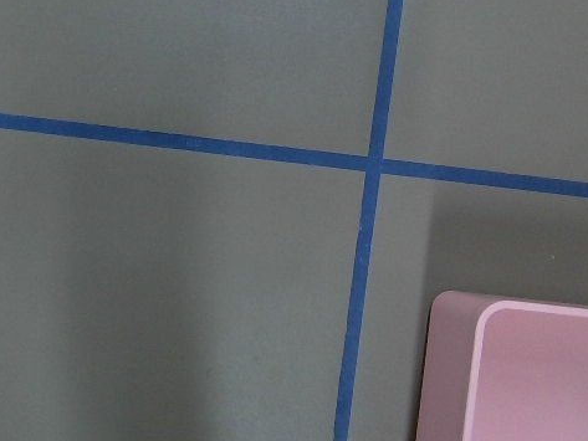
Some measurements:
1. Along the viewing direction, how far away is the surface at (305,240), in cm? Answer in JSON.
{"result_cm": 39}
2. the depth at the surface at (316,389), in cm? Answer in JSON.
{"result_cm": 39}
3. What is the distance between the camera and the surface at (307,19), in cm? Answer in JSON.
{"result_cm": 38}
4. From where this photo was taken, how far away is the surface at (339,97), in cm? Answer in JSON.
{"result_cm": 39}
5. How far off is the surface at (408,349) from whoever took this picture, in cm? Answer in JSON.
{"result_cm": 39}
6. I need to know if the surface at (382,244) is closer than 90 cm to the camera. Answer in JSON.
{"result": true}
